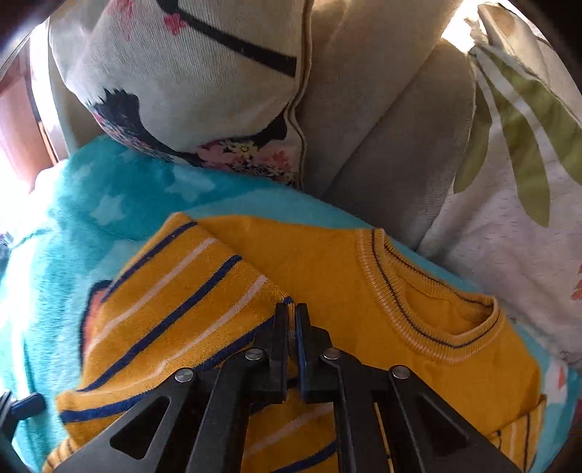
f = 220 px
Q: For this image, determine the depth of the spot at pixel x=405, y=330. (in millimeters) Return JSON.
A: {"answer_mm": 134}
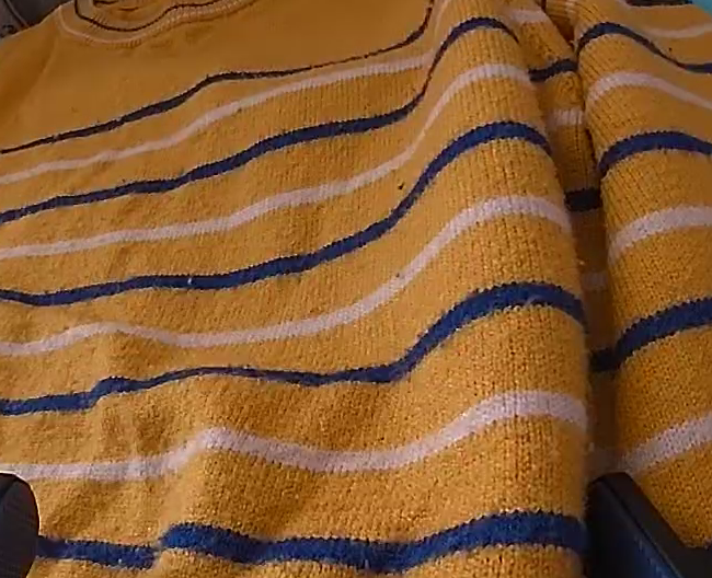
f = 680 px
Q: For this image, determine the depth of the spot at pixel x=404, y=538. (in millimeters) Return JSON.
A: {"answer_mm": 107}
